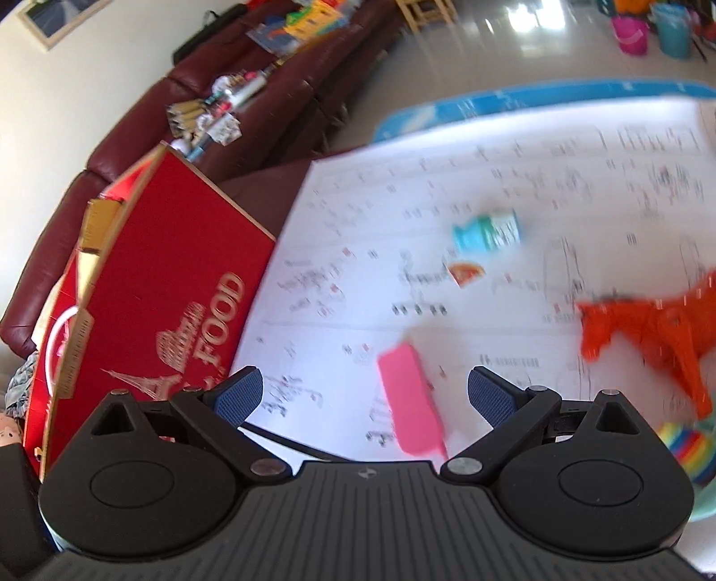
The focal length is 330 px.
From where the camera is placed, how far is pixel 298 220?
18.84 inches

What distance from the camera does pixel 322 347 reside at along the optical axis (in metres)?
0.34

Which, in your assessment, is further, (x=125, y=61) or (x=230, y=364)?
(x=125, y=61)

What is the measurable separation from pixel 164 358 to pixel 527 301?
0.37 meters

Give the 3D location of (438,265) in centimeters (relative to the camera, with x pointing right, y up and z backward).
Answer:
(6.9, 2.3, -31.9)

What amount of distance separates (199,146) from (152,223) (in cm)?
120.7

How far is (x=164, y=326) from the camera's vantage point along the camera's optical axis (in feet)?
1.06

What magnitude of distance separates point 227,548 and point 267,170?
2.623 feet

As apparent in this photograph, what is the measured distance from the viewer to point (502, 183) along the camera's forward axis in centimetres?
32.7

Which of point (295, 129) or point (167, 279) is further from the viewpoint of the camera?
point (295, 129)

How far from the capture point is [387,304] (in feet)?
1.07

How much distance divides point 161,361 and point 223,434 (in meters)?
0.33

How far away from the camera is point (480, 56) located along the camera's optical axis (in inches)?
56.50

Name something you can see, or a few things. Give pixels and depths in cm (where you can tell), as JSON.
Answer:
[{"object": "small teal bottle", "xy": [490, 231], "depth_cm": 27.4}, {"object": "dark red sofa", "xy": [250, 116], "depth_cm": 116.9}, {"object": "blue mat", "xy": [514, 103], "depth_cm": 38.5}, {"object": "small orange wedge", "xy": [465, 273], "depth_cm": 30.0}, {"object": "orange toy animal", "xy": [663, 330]}]

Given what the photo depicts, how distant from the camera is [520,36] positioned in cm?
139.5

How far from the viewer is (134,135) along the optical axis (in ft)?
4.13

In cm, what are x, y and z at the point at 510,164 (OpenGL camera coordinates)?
(16.1, 14.0, -33.5)

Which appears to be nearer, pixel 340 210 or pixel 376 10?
pixel 340 210
